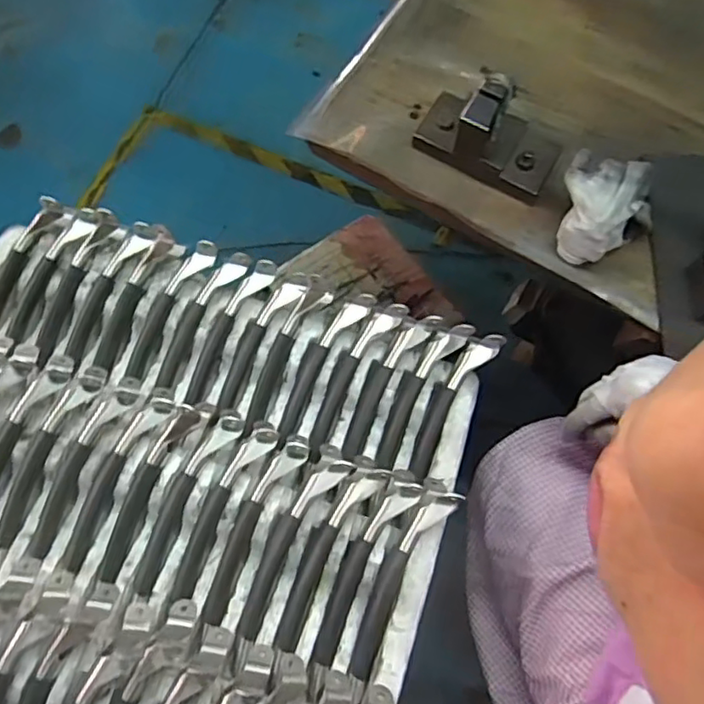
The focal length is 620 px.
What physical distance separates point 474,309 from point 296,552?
91.0cm

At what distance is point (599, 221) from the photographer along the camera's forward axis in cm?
52.3

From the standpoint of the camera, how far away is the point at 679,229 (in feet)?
1.894

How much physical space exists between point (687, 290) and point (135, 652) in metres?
0.555

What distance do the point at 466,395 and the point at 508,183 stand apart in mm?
211

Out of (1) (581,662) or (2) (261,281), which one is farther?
(2) (261,281)

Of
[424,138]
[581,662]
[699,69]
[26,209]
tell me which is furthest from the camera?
[26,209]

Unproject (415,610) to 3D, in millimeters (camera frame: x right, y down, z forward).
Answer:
(54, 222, 532)

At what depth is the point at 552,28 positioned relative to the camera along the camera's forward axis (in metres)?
0.685

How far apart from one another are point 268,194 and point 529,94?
0.985m

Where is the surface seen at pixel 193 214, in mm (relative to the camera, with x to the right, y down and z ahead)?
(-387, -335, 1510)

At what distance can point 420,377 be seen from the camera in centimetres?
61.4

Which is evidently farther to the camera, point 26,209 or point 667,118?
point 26,209

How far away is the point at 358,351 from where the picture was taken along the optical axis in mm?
621

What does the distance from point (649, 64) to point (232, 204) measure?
1.047m

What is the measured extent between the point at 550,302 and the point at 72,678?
2.107 feet

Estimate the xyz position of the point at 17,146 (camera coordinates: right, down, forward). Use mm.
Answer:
(-871, -534, 1611)

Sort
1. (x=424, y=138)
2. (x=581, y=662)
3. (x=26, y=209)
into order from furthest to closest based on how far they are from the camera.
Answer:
(x=26, y=209) > (x=424, y=138) > (x=581, y=662)

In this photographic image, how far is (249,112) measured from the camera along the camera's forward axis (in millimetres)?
1754

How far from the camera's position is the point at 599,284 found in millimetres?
573

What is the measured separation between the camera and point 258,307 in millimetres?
657

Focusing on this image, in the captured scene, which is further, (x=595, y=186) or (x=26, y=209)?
(x=26, y=209)

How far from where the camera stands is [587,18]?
27.16 inches
